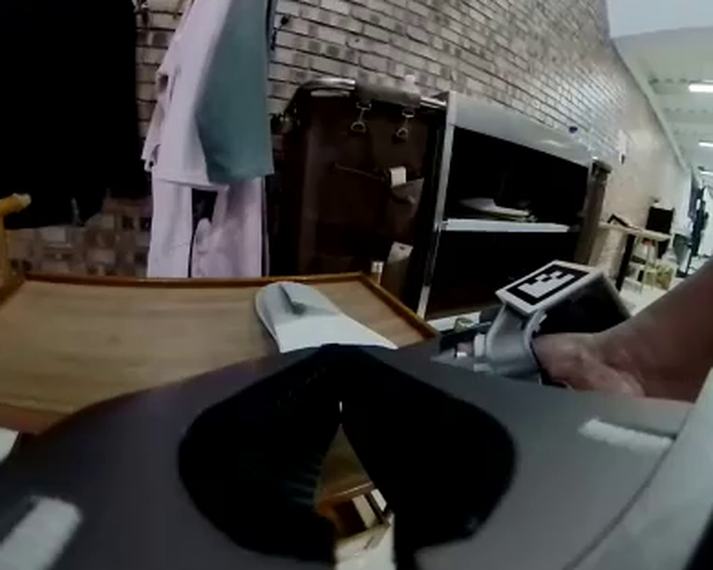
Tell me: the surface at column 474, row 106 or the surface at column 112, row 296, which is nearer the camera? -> the surface at column 112, row 296
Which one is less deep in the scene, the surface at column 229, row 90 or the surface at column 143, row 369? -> the surface at column 143, row 369
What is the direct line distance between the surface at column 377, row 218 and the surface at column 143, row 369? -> 47.7 cm
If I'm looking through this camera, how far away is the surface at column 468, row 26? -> 87.4 cm
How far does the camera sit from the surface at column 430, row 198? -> 61.1 cm
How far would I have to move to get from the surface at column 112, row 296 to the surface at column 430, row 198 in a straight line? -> 64.7 cm
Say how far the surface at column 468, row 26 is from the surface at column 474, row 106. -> 86.9 cm
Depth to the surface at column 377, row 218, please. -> 56.7 cm
